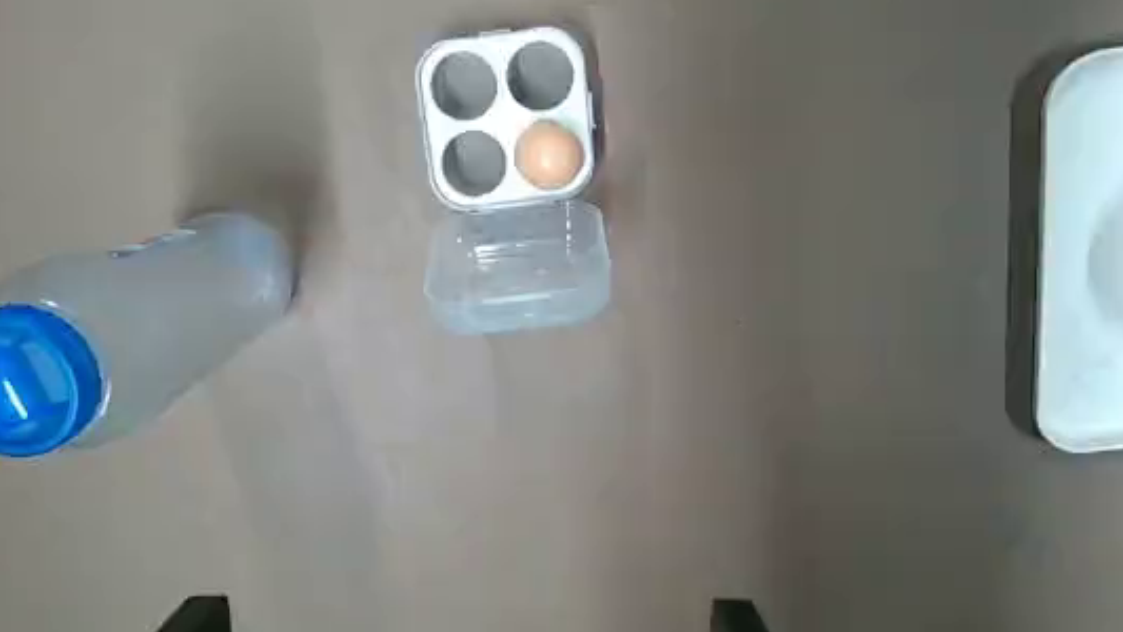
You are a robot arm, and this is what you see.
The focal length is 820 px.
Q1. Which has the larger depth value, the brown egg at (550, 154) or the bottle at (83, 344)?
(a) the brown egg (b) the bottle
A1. (a) the brown egg

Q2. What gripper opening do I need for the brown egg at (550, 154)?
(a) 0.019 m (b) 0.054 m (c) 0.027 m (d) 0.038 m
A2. (d) 0.038 m

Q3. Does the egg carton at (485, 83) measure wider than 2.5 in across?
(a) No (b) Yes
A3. (b) Yes

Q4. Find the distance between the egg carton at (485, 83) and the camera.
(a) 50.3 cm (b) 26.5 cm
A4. (a) 50.3 cm

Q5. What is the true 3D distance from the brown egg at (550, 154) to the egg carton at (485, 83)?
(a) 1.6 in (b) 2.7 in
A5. (b) 2.7 in

